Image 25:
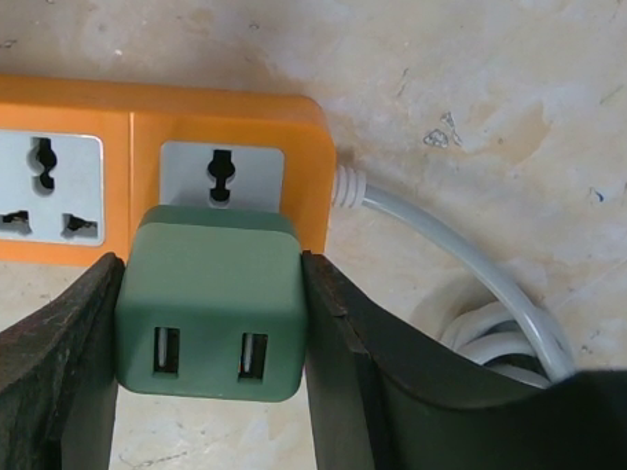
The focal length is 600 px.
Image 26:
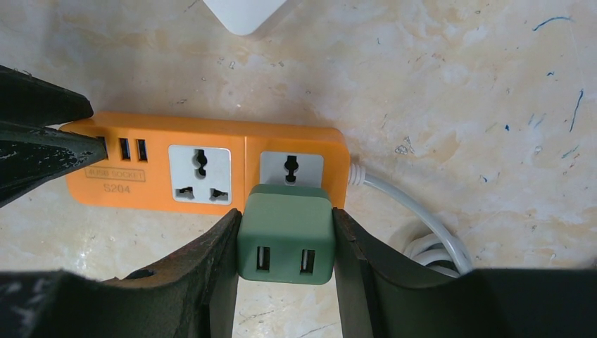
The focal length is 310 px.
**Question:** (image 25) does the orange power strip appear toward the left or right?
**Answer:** left

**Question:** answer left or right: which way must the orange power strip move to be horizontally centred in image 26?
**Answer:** right

